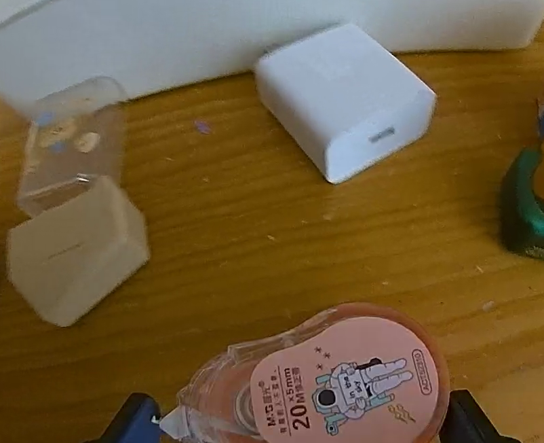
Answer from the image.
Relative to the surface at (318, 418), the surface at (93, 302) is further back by six centimetres.
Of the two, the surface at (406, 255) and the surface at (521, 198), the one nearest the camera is the surface at (521, 198).
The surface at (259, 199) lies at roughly seventeen centimetres from the camera.
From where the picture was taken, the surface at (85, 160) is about sixteen centimetres away.
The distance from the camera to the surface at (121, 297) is sixteen centimetres.
